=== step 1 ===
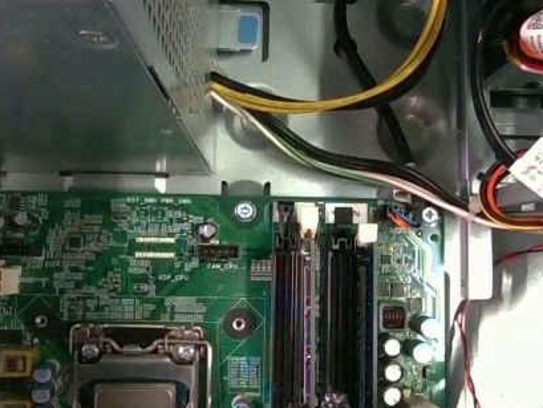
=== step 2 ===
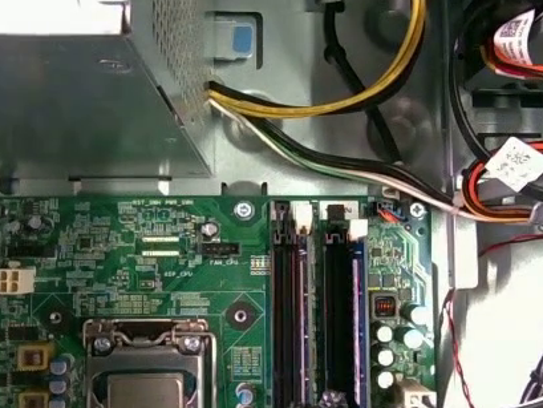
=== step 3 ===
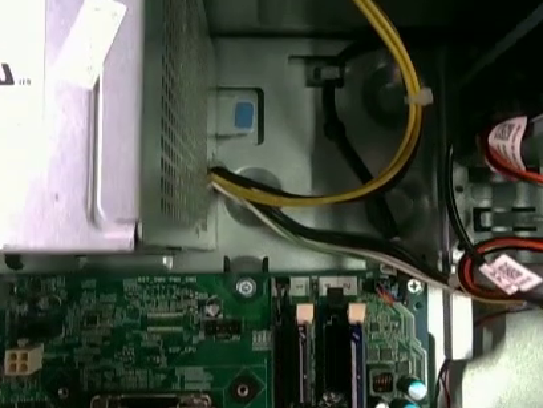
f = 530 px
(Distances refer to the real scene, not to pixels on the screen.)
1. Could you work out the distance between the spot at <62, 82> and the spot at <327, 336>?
About 161 mm apart.
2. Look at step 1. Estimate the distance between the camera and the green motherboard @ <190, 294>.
Approximately 203 mm.
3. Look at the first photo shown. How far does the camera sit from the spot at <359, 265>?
I'd estimate 191 mm.
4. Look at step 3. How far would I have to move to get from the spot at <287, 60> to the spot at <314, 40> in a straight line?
Estimated: 16 mm.
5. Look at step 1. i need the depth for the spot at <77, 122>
It's roughly 132 mm from the lens.
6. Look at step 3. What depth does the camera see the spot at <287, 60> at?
Maybe 248 mm.
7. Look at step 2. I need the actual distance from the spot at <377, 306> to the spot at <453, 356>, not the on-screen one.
Estimated: 48 mm.
